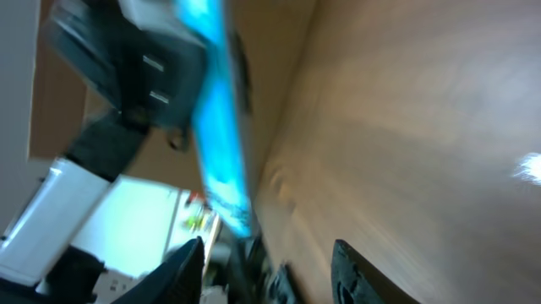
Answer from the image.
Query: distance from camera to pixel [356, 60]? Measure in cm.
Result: 55.9 centimeters.
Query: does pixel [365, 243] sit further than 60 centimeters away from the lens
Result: No.
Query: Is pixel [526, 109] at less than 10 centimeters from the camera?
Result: No.
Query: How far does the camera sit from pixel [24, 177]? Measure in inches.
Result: 93.0 inches.
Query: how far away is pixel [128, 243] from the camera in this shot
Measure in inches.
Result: 117.8 inches.
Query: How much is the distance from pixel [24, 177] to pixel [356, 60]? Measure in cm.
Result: 295.0 centimeters.
